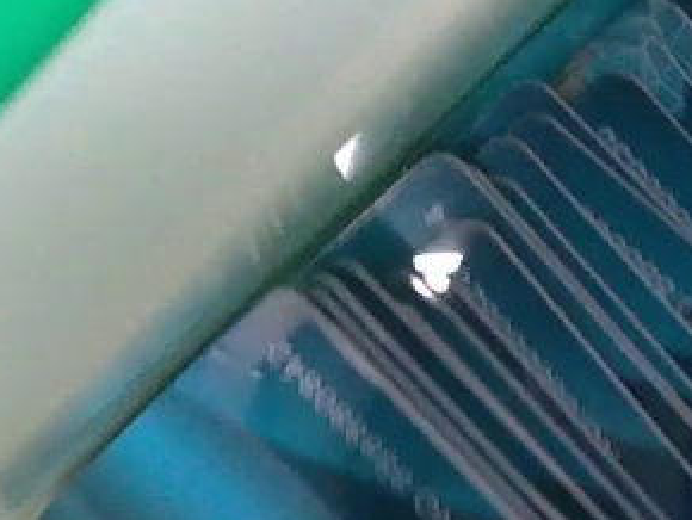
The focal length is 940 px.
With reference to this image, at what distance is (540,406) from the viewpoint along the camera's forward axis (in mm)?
94

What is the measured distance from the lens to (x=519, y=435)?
95 millimetres

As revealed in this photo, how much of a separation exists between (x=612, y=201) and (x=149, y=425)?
5.4 cm

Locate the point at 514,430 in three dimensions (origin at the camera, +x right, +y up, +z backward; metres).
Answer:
(0.017, -0.018, -0.095)

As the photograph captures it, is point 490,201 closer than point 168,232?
No

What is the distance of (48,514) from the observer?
10.7 cm

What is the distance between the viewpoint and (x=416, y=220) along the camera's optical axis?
9.3cm

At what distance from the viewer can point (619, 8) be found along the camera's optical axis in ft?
0.286

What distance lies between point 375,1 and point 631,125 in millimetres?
57

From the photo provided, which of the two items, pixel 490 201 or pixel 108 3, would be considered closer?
pixel 108 3

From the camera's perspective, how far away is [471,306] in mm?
93

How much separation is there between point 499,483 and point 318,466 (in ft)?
0.064

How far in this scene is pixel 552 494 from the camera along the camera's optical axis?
3.75 inches

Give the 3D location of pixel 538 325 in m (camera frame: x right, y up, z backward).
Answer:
(0.019, -0.007, -0.093)

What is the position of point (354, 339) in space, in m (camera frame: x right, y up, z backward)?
(0.001, -0.008, -0.096)

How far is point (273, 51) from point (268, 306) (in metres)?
0.060

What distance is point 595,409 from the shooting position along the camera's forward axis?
9.3 cm

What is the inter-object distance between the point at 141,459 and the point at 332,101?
74 mm

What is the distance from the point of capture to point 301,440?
3.92 inches

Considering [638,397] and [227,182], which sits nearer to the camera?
[227,182]
